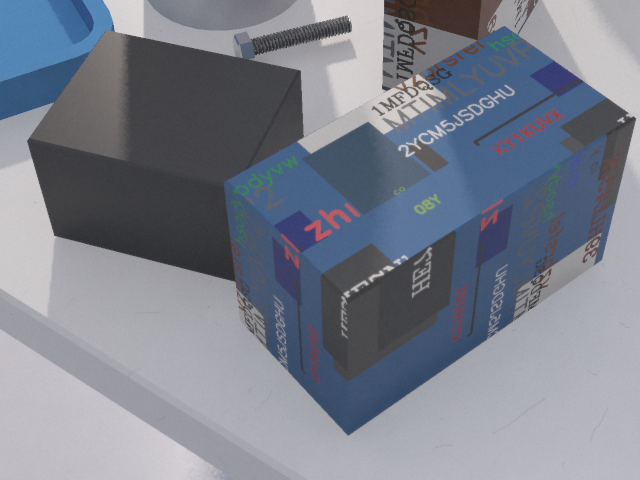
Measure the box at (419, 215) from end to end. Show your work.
Real size ≈ 14.4 cm
Endpoints: (251, 332), (599, 92)
Size in the image = √((599 − 251)² + (332 − 92)²) = 423 px
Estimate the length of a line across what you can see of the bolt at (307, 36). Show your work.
Real size ≈ 5.3 cm
Endpoints: (234, 48), (351, 29)
Size in the image = √((351 − 234)² + (48 − 29)²) = 119 px
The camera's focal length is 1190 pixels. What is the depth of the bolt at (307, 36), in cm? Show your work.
Distance = focal length × real size / size in the image = 1190 × 5.3 / 119 = 53.0 cm
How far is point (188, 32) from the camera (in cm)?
53.3
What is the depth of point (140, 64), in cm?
44.0
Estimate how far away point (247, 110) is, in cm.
42.3
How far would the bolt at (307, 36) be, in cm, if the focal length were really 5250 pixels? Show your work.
Distance = focal length × real size / size in the image = 5250 × 5.3 / 119 = 233.8 cm
